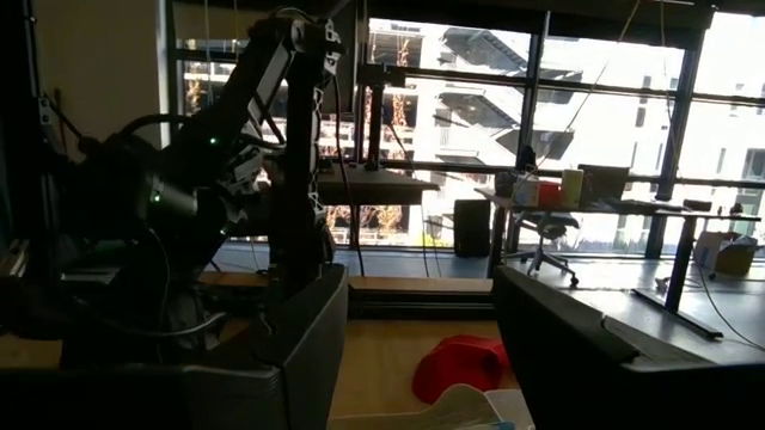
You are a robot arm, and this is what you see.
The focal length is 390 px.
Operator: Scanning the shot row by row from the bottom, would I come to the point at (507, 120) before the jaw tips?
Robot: no
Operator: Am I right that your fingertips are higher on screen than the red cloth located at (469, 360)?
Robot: yes
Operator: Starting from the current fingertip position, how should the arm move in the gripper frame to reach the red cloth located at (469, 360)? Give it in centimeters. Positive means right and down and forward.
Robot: +8.0, +26.2, +26.4
